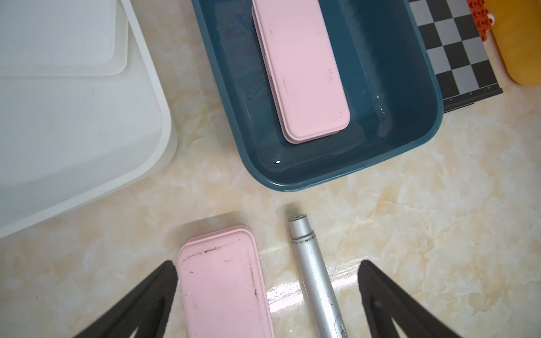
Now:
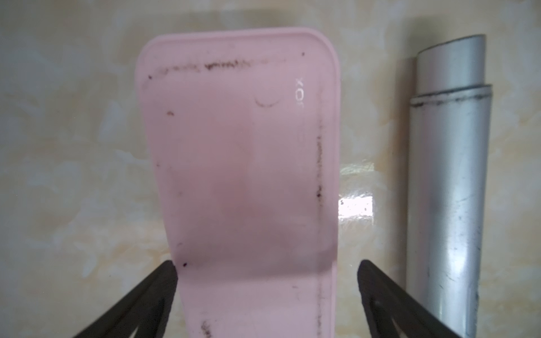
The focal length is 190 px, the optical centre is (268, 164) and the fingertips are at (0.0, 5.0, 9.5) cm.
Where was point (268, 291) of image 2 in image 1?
out of view
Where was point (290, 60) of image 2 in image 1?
[235, 243]
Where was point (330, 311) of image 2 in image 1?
out of view
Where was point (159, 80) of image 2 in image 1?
[187, 260]
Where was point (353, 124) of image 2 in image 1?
[272, 250]
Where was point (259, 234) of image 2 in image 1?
[232, 319]
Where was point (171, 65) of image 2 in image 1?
[192, 254]
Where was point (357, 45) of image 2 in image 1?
[265, 218]
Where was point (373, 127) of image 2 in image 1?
[281, 250]
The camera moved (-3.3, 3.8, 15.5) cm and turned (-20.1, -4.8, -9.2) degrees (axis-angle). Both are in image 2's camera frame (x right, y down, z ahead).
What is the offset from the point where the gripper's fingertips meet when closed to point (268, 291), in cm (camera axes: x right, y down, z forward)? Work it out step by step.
Match in image 1: out of view, so can't triangulate
Estimated depth ≈ 10.1 cm
Right of the camera ≈ 0.0 cm
Down from the camera ≈ 6.3 cm
From the fingertips = (right, down, depth) - fingertips = (0.0, 6.3, 10.1) - (0.0, 5.0, 9.5) = (0.0, 1.3, 0.6) cm
Between the fingers? maybe
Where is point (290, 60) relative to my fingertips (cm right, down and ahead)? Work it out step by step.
Match in image 1: (235, 243)
Lens distortion: small, but non-square pixels can throw off triangulation
Estimated depth ≈ 7.7 cm
Right of the camera ≈ 0.9 cm
Down from the camera ≈ -3.9 cm
From the fingertips = (right, down, depth) - fingertips = (0.9, -3.9, 7.7) - (0.0, 5.0, 9.5) = (0.9, -8.9, -1.8) cm
Between the fingers? no
